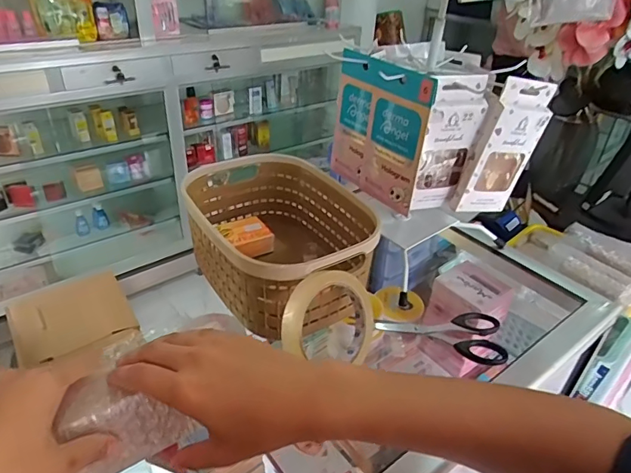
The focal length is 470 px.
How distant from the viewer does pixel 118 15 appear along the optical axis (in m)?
1.71

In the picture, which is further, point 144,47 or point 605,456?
point 144,47

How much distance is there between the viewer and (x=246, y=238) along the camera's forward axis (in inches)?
21.44

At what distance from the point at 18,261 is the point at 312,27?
1.53 meters

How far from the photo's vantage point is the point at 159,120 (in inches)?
81.93

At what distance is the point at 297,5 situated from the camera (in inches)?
87.43

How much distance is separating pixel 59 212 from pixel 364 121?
5.118ft

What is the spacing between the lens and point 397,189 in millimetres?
488

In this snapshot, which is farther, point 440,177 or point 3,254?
point 3,254

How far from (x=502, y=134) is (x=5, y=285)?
5.913ft

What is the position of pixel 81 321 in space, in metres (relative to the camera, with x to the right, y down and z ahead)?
(-0.217, 0.079, 0.433)

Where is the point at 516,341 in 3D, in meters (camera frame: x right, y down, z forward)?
(0.328, 0.171, 0.760)

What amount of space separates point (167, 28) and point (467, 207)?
166.2cm

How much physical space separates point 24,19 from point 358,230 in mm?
1608

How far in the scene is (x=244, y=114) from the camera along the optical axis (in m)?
2.02

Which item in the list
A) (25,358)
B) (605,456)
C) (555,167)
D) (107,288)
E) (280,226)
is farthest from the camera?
(555,167)

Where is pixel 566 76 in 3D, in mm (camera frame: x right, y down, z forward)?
(605, -385, 1123)

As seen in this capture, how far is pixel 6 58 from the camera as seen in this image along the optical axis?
148.4cm

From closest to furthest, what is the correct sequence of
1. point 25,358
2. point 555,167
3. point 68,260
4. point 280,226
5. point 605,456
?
point 605,456
point 25,358
point 280,226
point 555,167
point 68,260

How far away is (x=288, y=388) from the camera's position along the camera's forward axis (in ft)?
0.94

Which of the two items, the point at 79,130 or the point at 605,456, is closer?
the point at 605,456

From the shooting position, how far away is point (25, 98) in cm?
151.7

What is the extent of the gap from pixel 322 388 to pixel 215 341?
0.08m
